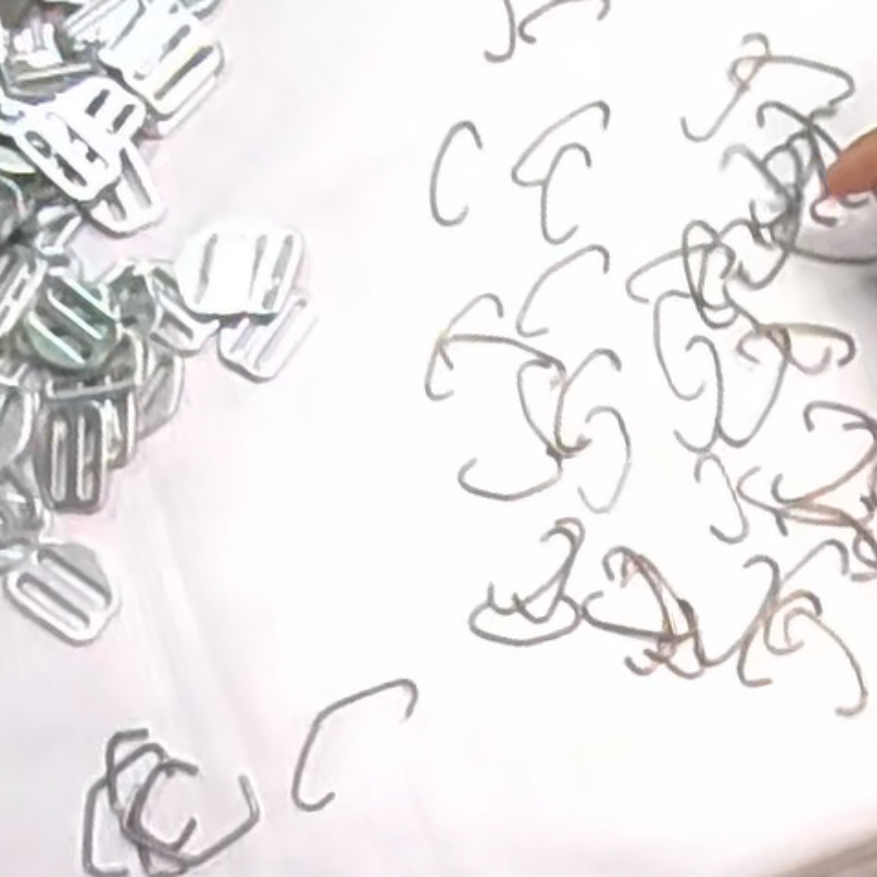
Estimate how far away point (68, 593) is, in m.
0.36
